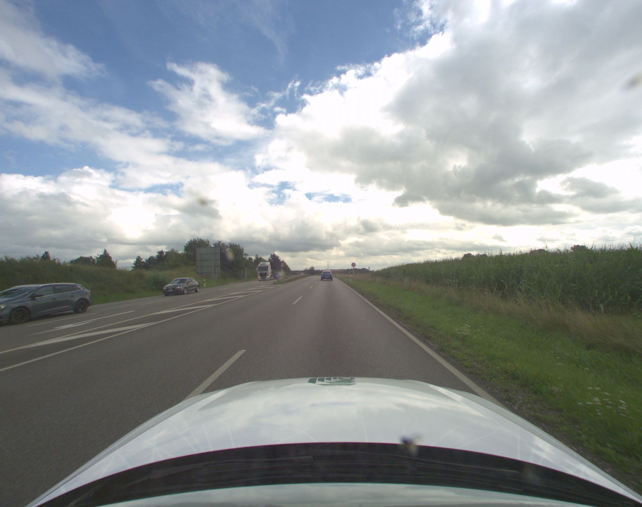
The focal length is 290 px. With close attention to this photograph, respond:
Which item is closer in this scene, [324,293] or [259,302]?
[259,302]

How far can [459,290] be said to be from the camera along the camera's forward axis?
495 inches

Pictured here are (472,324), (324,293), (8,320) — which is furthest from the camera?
(324,293)

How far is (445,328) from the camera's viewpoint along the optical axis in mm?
6893

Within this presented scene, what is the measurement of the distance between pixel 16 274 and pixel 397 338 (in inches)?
999

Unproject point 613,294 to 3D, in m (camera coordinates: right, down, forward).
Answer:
(8.85, 1.22, 8.36)

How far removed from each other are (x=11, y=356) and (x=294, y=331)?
560cm

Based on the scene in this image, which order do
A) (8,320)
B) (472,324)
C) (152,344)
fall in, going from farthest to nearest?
(8,320) → (472,324) → (152,344)

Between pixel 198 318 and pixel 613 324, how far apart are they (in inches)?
435

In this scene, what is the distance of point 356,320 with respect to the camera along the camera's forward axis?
28.1ft

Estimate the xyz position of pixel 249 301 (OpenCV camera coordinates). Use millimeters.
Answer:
(-3767, 2509, 14958)

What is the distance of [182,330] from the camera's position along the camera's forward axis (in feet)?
25.1

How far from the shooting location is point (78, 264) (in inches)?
979

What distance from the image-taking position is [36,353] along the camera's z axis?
581 cm

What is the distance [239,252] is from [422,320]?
71.2 m

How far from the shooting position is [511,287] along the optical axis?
11.6m

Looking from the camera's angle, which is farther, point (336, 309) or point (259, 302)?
point (259, 302)

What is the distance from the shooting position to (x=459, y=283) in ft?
50.1

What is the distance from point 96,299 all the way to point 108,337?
9.22 m

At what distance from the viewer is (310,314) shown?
9.95m

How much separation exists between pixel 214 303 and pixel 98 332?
647cm

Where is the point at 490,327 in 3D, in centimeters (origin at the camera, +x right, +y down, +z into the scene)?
(487, 209, 796)

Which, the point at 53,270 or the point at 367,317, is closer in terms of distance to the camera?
the point at 367,317
